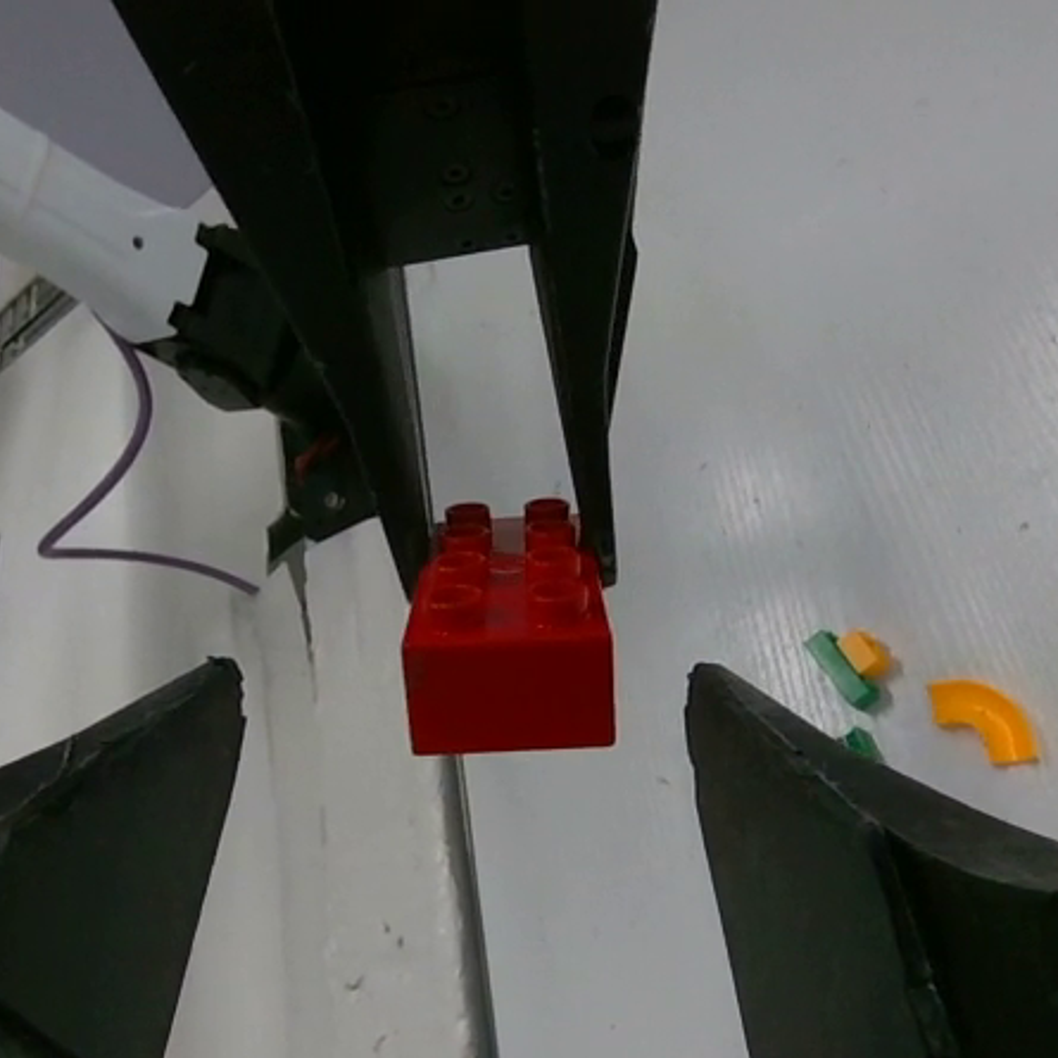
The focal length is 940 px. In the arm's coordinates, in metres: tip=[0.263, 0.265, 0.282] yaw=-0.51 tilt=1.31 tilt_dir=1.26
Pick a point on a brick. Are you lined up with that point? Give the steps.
Brick: at (512, 628)
Spot straight below the gripper: (461, 681)
Gap right in the image ≈ 0.012 m
Gap up in the image ≈ 0.005 m
Image right, in the arm's axes = (cos(yaw), sin(yaw)) = (cos(-0.51), sin(-0.51)) = (0.873, -0.488)
Image up, in the arm's axes = (-sin(yaw), cos(yaw)) = (0.488, 0.873)
Move = gap right * image right + gap up * image up = 0.012 * (0.873, -0.488) + 0.005 * (0.488, 0.873) = (0.013, -0.001) m
Goal = tip + move = (0.263, 0.265) + (0.013, -0.001) = (0.276, 0.264) m
Length of the move = sqrt(0.013^2 + (-0.001)^2) = 0.013 m
Lined up (within 0.02 m)? 0.013 < 0.02, so yes
